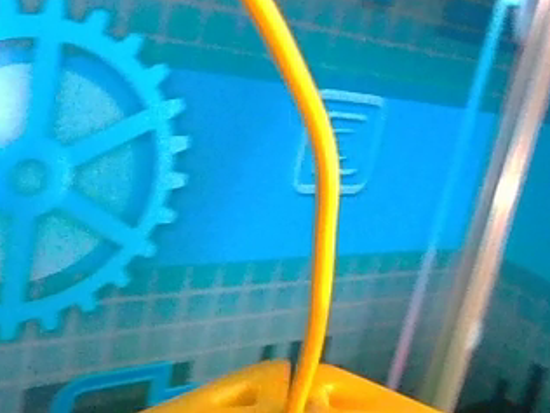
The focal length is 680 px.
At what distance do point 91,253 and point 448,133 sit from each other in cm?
45.3

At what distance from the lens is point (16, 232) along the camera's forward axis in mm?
558

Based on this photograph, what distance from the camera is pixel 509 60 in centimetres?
84.2

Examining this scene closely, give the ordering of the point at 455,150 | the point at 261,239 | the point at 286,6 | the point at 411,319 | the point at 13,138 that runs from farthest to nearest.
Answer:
1. the point at 411,319
2. the point at 455,150
3. the point at 261,239
4. the point at 286,6
5. the point at 13,138

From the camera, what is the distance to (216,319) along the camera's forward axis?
0.720 m

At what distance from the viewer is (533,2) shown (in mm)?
819

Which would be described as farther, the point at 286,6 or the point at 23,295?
the point at 286,6

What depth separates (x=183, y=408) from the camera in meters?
0.080

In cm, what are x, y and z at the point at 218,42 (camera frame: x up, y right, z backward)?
(14.7, -5.1, -59.9)

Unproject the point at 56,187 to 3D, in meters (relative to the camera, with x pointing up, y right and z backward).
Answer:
(0.016, -0.181, -0.563)

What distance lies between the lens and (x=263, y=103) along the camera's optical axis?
0.654 meters

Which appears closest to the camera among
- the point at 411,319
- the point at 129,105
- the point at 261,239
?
the point at 129,105

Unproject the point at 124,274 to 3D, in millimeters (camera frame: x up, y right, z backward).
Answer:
(-62, -139, -633)

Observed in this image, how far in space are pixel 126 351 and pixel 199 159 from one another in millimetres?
199

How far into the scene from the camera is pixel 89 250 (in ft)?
1.979

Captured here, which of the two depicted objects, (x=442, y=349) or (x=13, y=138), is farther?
(x=442, y=349)

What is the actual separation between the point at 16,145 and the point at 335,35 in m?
0.323

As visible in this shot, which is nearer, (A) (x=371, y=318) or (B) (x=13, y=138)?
(B) (x=13, y=138)

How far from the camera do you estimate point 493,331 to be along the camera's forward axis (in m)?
0.927

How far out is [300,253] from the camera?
0.757m

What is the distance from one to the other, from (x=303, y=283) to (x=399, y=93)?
0.786ft

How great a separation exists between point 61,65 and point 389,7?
349 millimetres

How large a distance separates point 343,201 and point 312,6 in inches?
8.93
